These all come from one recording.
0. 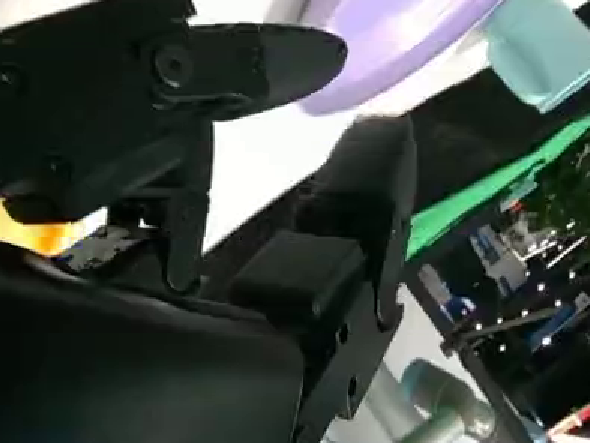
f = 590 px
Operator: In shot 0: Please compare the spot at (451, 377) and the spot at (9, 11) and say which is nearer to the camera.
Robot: spot at (9, 11)
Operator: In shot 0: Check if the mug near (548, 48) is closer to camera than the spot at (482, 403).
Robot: Yes
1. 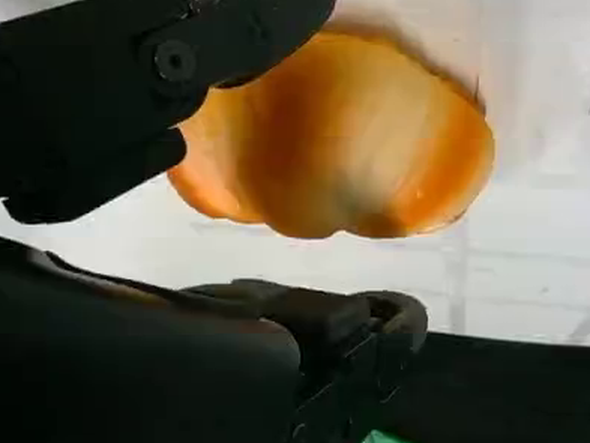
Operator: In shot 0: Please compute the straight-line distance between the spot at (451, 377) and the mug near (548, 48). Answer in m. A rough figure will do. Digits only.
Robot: 1.08
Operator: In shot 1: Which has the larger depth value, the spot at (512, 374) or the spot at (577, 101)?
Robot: spot at (512, 374)
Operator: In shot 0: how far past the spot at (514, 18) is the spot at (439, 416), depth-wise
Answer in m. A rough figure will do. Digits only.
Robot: 0.85
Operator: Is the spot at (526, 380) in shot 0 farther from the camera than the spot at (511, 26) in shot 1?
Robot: Yes
